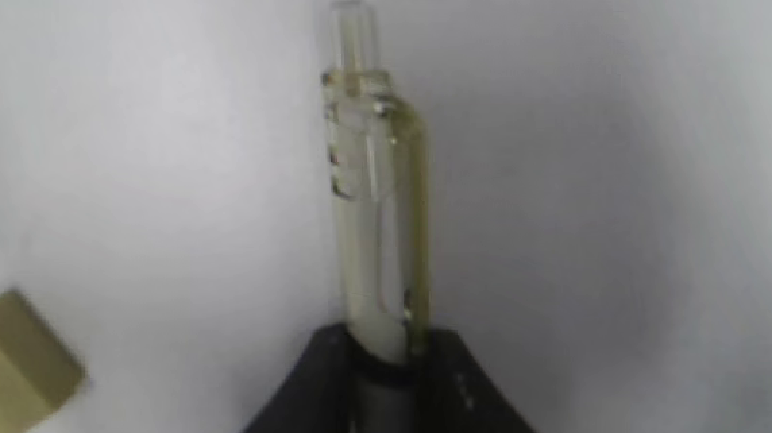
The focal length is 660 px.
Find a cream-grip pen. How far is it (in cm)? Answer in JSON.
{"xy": [378, 158], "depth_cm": 9.7}
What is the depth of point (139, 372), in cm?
11.4
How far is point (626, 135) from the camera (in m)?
0.10
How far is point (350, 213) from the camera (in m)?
0.10
